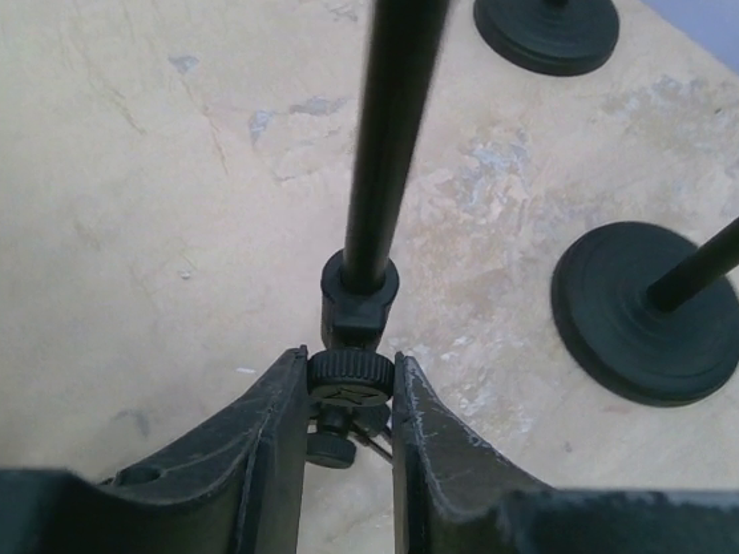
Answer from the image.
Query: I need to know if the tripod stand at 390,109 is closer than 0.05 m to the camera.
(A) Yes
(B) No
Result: B
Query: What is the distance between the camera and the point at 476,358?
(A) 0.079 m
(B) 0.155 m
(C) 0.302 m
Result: C
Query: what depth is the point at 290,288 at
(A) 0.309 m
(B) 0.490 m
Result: A
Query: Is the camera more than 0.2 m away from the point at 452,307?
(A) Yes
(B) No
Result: A
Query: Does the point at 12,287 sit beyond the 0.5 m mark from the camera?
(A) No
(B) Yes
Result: A
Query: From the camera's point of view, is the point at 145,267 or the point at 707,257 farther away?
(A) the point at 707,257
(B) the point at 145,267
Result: B
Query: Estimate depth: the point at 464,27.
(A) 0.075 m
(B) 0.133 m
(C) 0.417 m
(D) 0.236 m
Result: C
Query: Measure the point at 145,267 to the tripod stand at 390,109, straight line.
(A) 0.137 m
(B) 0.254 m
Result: B
